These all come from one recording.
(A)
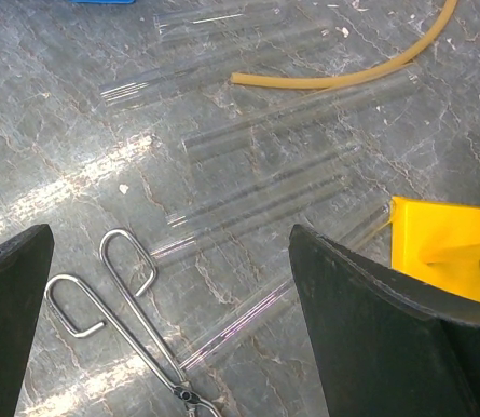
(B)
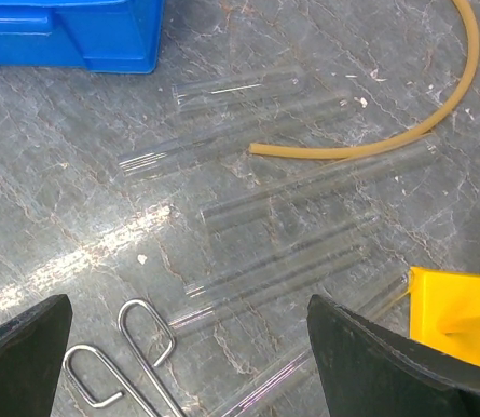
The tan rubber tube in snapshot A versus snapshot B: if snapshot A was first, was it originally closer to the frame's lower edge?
No
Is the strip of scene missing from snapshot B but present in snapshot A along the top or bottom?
Bottom
